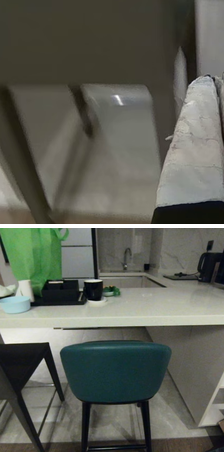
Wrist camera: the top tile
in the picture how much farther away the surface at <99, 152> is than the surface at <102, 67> The surface at <99, 152> is 66.6 cm farther back.
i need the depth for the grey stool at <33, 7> The grey stool at <33, 7> sits about 52.1 cm away.
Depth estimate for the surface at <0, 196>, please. 115.3 cm, roughly.
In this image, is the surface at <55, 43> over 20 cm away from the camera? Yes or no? yes
